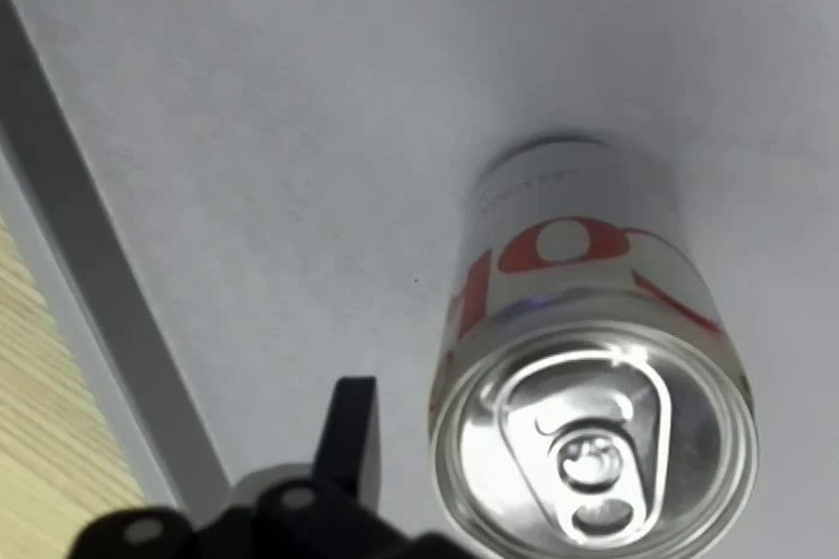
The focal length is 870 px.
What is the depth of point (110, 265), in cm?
24.9
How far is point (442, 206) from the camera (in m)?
0.238
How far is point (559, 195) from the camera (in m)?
0.184
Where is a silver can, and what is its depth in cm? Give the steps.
Location: (590, 354)
Endpoints: (434, 382), (730, 338)
Apparent span = sqrt((730 - 434)^2 + (382 - 338)^2) = 299 px
Actual span: about 5.0 cm
Distance = focal length * actual span / apparent span = 870 * 5.0 / 299 = 14.5 cm
